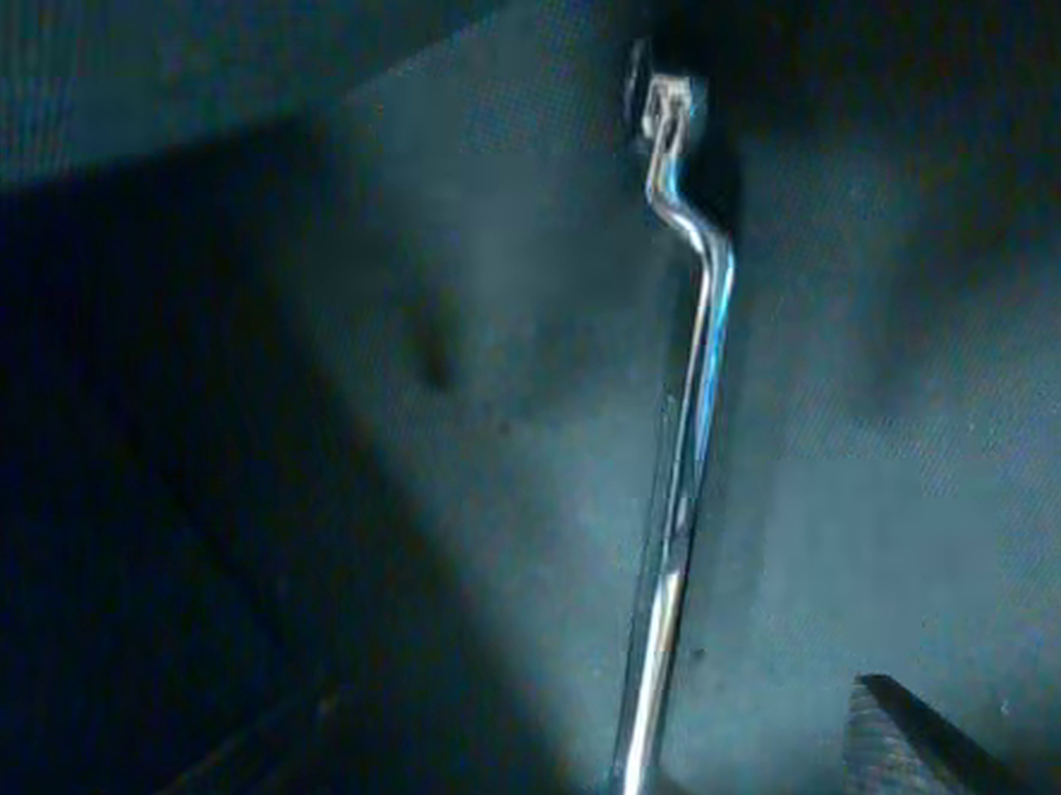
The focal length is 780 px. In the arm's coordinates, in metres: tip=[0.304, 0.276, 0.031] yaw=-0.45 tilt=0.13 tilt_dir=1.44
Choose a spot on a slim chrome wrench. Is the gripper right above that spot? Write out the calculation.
Slim chrome wrench: pixel (681, 456)
Spot straight below the gripper: (615, 561)
Gap right in the picture ≈ 0.011 m
Gap up in the picture ≈ 0.020 m
Picture right, in the arm's axes = (cos(yaw), sin(yaw)) = (cos(-0.45), sin(-0.45)) = (0.900, -0.435)
Picture up, in the arm's axes = (-sin(yaw), cos(yaw)) = (0.435, 0.900)
Move = gap right × picture right + gap up × picture up = 0.011 × (0.900, -0.435) + 0.020 × (0.435, 0.900) = (0.019, 0.013) m
Target = tip + move = (0.304, 0.276) + (0.019, 0.013) = (0.323, 0.289) m
Distance to move = √(0.019² + 0.013²) = 0.023 m
Lined up (within 0.02 m)? 0.023 ≥ 0.02, so no
